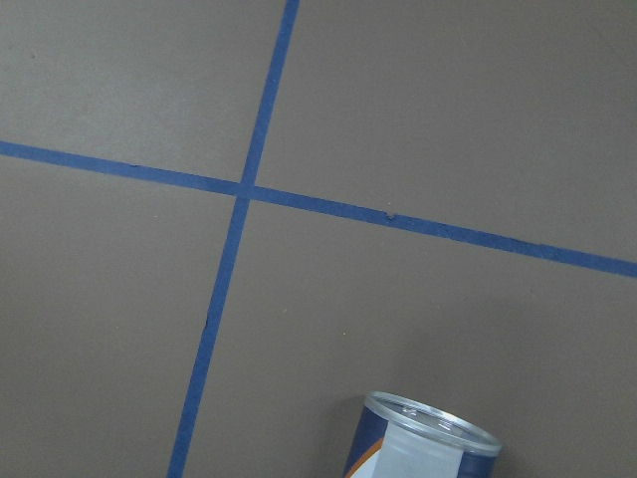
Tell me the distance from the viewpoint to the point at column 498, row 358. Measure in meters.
It's about 0.301 m away.
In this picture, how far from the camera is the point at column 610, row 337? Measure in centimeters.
30.0 cm.
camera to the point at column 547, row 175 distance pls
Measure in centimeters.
It's roughly 31.9 cm from the lens.
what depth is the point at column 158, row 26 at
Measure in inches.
That's 13.8 in.
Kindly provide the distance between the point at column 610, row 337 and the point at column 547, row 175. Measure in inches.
approx 4.5 in
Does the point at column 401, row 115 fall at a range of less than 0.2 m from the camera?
no
